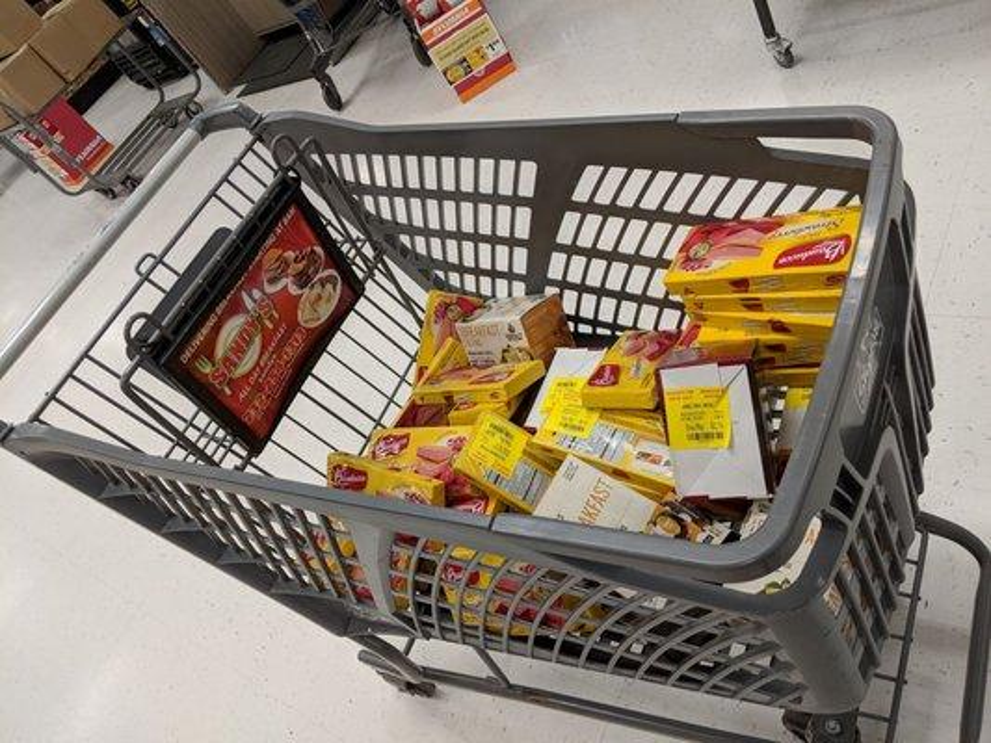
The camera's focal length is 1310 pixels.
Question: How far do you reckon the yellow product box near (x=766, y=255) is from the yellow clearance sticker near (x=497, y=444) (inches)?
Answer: 14.3 inches.

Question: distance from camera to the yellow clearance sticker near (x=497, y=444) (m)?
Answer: 1.439 metres.

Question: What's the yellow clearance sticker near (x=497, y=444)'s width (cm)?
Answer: 6.6 centimetres.

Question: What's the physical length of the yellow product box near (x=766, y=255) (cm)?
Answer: 18.8 centimetres.

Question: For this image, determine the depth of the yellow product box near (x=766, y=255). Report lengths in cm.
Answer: 128.7 centimetres.

